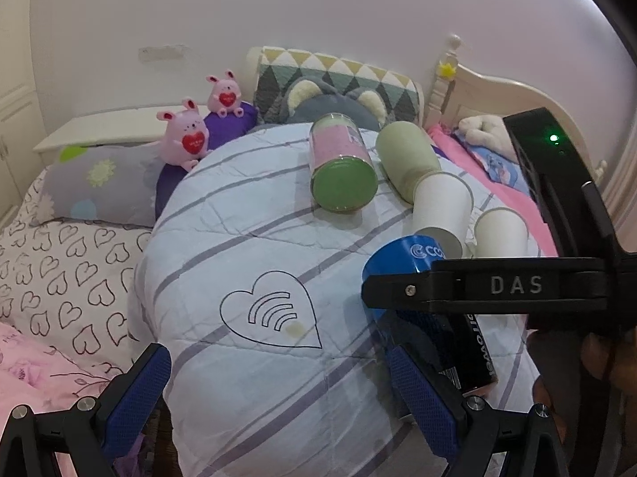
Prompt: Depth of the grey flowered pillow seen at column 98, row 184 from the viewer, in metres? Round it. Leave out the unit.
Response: 0.76

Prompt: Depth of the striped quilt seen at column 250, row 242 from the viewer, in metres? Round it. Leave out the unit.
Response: 0.22

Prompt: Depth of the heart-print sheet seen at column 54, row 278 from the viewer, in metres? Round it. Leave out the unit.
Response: 0.63

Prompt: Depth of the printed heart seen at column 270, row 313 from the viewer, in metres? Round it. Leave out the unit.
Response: 0.18

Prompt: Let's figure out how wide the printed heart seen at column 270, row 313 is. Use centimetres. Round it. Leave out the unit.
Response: 6

